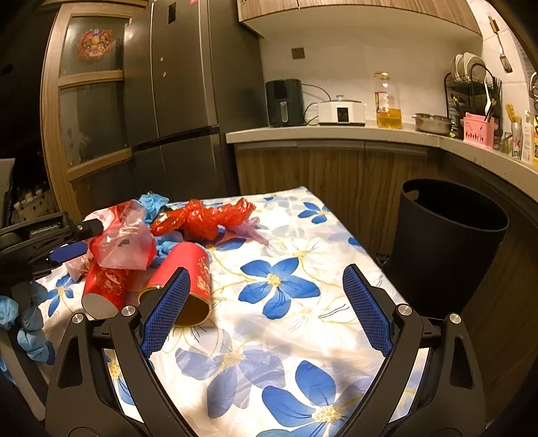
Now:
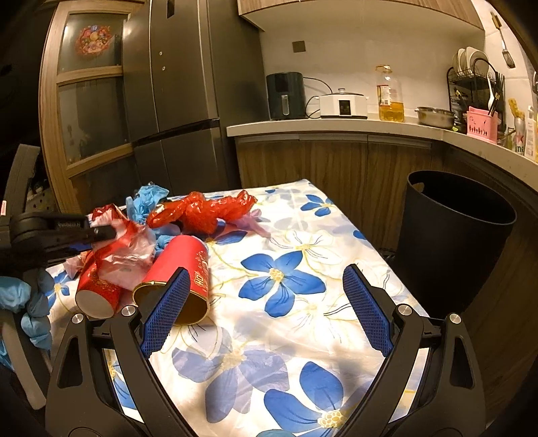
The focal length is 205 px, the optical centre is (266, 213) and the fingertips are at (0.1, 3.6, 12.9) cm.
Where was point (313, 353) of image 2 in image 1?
[308, 353]
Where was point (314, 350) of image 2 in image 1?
[309, 350]
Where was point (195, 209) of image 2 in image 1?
[197, 217]
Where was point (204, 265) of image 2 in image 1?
[206, 270]
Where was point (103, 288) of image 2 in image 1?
[109, 292]
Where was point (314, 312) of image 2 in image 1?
[309, 315]
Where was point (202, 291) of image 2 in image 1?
[204, 294]
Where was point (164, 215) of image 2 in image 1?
[167, 224]
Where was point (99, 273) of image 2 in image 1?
[105, 277]
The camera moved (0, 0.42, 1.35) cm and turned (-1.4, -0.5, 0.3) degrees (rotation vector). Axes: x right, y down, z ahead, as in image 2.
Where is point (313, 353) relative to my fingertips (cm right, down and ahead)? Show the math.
Same point in image 1: (308, 353)
Lens distortion: too large to triangulate
Depth ≈ 13.4 cm
Right of the camera ≈ 3.8 cm
Down from the camera ≈ 11.4 cm
From the fingertips = (right, down, depth) − fingertips = (3.8, 11.4, 13.4) − (0.1, 3.6, 12.9) = (3.7, 7.8, 0.5) cm
Would the fingertips close on that exact spot? no
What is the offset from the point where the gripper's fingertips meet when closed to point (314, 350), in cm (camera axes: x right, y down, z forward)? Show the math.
Same point in image 1: (309, 350)
Lens distortion: too large to triangulate
Depth ≈ 13.6 cm
Right of the camera ≈ 3.9 cm
Down from the camera ≈ 11.2 cm
From the fingertips = (right, down, depth) − fingertips = (3.9, 11.2, 13.6) − (0.1, 3.6, 12.9) = (3.8, 7.6, 0.7) cm
Would the fingertips close on that exact spot? no
